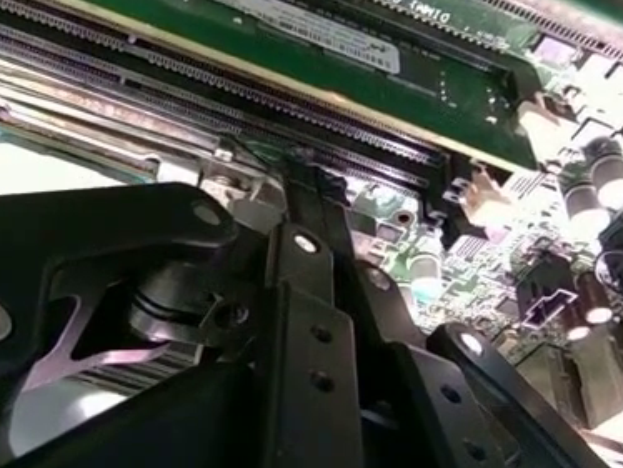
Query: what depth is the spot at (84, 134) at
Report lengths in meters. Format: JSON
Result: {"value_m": 0.147}
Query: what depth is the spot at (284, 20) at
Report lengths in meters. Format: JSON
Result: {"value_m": 0.110}
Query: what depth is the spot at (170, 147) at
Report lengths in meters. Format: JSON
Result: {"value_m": 0.150}
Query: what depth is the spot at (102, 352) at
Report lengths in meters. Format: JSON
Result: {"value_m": 0.099}
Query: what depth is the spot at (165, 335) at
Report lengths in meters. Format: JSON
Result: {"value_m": 0.106}
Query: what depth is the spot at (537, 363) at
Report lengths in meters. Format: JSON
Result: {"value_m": 0.196}
